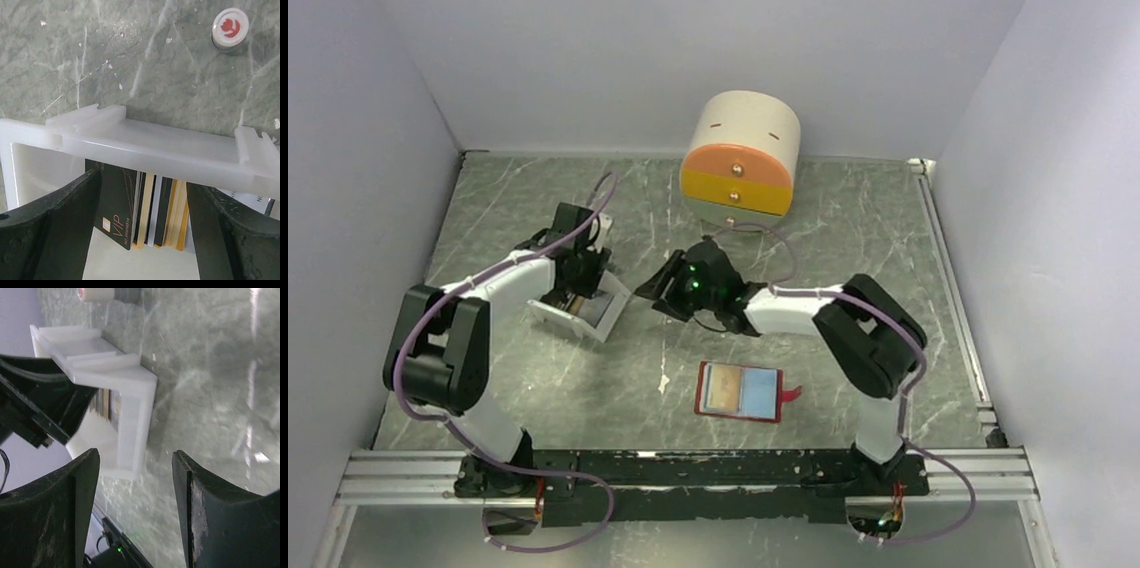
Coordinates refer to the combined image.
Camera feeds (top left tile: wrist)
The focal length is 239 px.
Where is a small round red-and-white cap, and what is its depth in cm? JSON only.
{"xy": [230, 28], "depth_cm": 9.8}
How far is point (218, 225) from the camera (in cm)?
7.7
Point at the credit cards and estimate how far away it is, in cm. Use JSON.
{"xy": [153, 210], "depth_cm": 17.3}
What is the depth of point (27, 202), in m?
0.13
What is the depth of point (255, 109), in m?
0.16
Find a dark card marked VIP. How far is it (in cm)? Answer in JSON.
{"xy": [115, 210], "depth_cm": 18.2}
